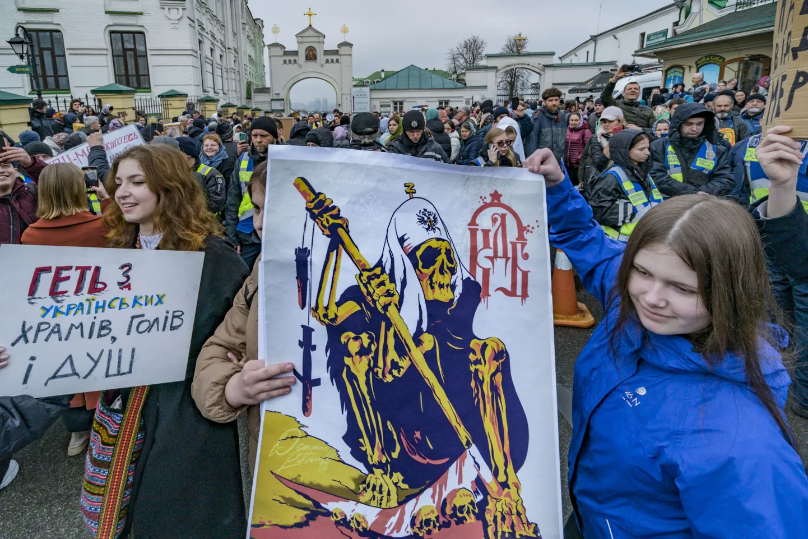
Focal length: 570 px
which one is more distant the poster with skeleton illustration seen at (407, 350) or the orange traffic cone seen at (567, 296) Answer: The orange traffic cone
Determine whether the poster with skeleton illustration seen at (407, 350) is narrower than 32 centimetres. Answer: Nope
